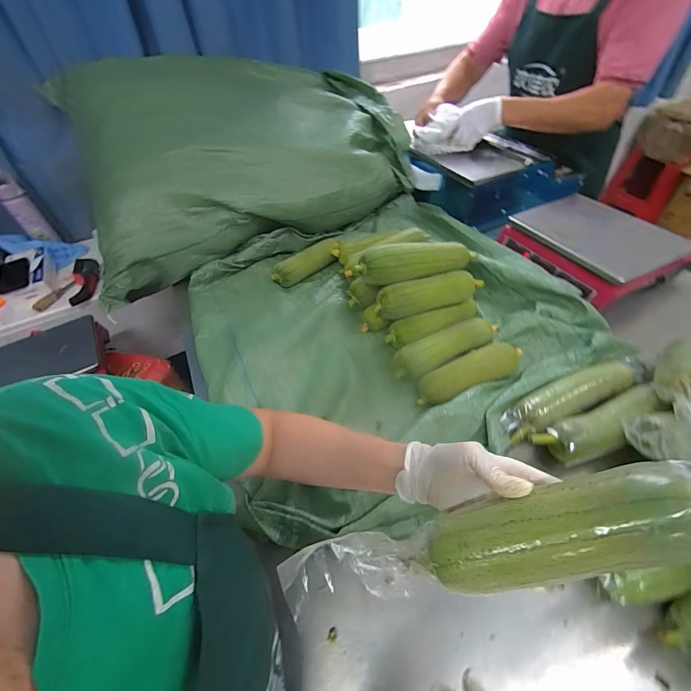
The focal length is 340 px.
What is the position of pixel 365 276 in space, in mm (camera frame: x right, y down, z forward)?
(38, -134, 657)

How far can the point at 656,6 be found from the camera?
73.8cm

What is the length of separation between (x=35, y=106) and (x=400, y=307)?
1.155m

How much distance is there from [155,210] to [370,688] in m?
0.914

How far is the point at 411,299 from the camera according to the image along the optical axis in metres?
0.646

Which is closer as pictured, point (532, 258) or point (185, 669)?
point (185, 669)

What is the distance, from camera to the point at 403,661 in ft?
1.285

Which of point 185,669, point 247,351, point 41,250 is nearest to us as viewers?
point 185,669

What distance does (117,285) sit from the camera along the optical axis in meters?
0.802

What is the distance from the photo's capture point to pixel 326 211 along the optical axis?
2.912ft

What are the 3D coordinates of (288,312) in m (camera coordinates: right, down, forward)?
(-0.130, -0.074, 0.771)

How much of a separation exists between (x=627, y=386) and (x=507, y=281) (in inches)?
11.63

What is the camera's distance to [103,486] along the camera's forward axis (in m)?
0.196

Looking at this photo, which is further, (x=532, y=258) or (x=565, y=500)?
(x=532, y=258)

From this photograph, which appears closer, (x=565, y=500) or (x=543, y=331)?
(x=565, y=500)

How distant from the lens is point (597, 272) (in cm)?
66.2

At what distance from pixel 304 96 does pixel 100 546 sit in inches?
45.78

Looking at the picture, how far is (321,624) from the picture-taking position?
417 mm

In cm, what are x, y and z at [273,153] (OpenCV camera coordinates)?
(-17.4, -46.0, 81.6)

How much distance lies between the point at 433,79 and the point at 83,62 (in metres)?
1.254

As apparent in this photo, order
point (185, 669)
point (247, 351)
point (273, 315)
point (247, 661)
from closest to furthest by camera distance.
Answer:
point (185, 669)
point (247, 661)
point (247, 351)
point (273, 315)

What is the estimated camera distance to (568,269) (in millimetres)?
726

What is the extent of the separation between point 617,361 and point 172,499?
0.672 metres
